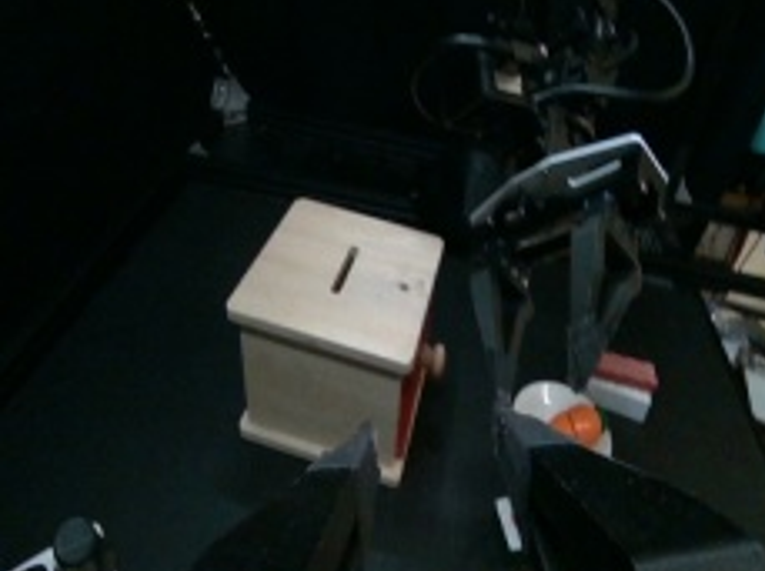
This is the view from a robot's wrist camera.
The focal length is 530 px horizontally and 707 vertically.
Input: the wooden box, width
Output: 5.8 inches
